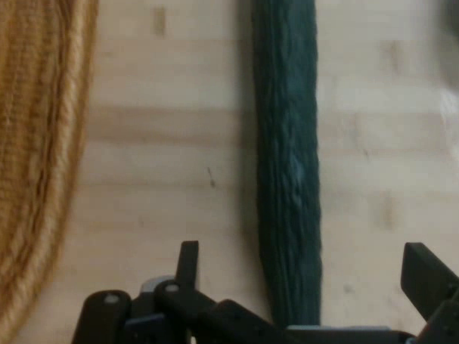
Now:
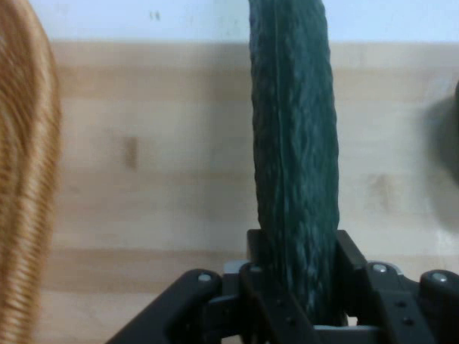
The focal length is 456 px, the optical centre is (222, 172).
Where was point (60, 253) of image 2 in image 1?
[101, 110]
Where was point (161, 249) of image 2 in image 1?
[189, 107]
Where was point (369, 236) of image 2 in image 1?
[378, 95]
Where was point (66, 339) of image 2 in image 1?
[109, 180]
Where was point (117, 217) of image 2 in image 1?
[149, 79]
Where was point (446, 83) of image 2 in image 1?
out of view
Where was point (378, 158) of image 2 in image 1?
[391, 25]
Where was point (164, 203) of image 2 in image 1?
[191, 67]
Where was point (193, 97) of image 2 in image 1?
out of view
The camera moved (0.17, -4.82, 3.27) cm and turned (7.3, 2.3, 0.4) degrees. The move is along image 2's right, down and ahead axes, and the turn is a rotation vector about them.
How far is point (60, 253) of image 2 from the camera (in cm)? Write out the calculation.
In image 1: (101, 110)
Lens distortion: small
With the camera's turn undone = (101, 110) rotated by (-7.3, -2.3, -0.4) degrees = (82, 169)
Shift in y = 169 - 253 = -84 px
Pixels from centre = 169 - 172 = -3 px
Depth = (focal length × move down - pixels from centre × move ahead) / shift = (456 × (-4.82) - (-3) × 3.27) / (-84) = (-2197.92 - (-9.81)) / (-84) = -2188.11 / (-84) = 26.0 cm
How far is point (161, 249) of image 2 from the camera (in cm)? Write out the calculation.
In image 1: (189, 107)
Lens distortion: small
With the camera's turn undone = (189, 107) rotated by (-7.3, -2.3, -0.4) degrees = (171, 166)
Shift in y = 166 - 249 = -83 px
Pixels from centre = 166 - 172 = -6 px
Depth = (focal length × move down - pixels from centre × move ahead) / shift = (456 × (-4.82) - (-6) × 3.27) / (-83) = (-2197.92 - (-19.62)) / (-83) = -2178.3 / (-83) = 26.2 cm
